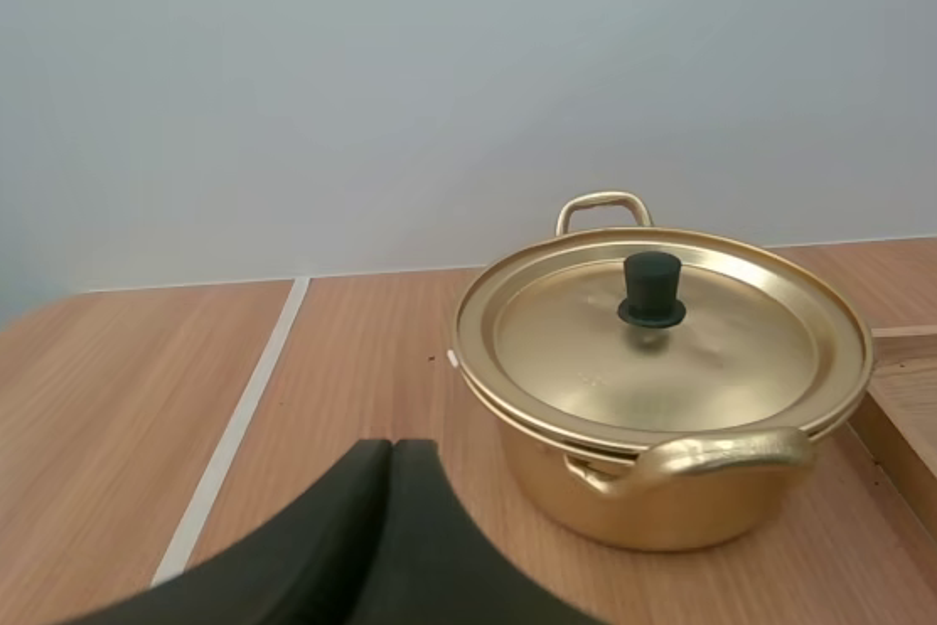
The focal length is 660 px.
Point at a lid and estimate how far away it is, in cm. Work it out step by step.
Location: (634, 337)
Endpoints: (485, 271), (840, 418)
Size in pixels = √((840 - 485)² + (418 - 271)²) = 384 px
Actual size ≈ 16.9 cm
Distance from the camera = focal length × actual size / size in pixels = 660 × 16.9 / 384 = 29.0 cm
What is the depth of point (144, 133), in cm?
45.0
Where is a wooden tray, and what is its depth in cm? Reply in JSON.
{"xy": [922, 422], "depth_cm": 30.4}
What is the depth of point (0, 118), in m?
0.444
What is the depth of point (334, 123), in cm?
44.5
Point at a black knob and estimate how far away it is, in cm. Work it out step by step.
Location: (649, 305)
Endpoints: (652, 251), (652, 327)
Size in pixels = 327 - 251 = 76 px
Actual size ≈ 3.1 cm
Distance from the camera = focal length × actual size / size in pixels = 660 × 3.1 / 76 = 26.9 cm
